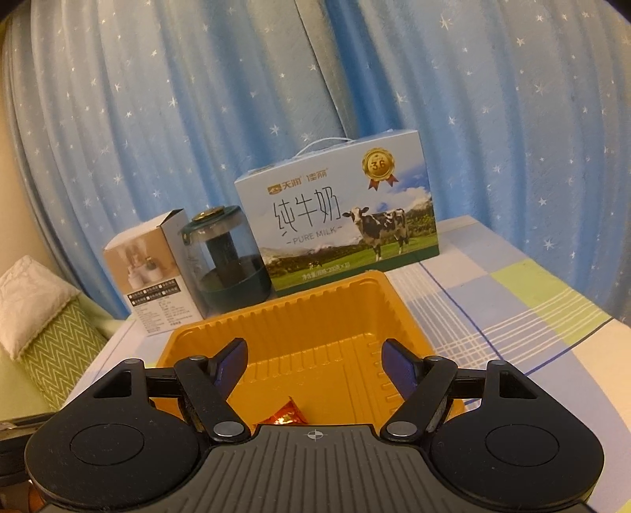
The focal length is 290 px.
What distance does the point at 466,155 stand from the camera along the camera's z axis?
0.534 m

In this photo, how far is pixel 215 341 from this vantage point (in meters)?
0.343

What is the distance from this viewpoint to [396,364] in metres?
0.109

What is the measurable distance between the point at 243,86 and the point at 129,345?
25.11 inches

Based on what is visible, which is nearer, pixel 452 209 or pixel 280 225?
pixel 280 225

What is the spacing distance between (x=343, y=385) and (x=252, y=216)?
0.263m

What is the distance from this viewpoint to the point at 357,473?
0.145 ft

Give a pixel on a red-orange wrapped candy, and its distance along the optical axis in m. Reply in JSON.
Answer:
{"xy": [287, 413], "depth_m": 0.248}

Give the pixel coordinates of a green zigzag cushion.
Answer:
(51, 347)

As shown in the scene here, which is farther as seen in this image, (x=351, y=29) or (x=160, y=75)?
(x=160, y=75)

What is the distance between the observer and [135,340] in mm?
484

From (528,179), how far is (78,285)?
1752 millimetres

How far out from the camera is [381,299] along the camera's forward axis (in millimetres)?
303

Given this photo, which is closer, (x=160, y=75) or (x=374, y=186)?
(x=374, y=186)

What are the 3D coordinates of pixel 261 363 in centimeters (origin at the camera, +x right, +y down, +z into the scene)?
(-6.6, 11.1, 34.5)

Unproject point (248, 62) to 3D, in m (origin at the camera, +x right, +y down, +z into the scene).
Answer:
(-0.166, -0.518, 0.579)

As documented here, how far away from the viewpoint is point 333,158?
0.383 meters

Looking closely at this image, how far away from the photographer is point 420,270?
0.432 m

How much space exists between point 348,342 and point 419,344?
0.130m
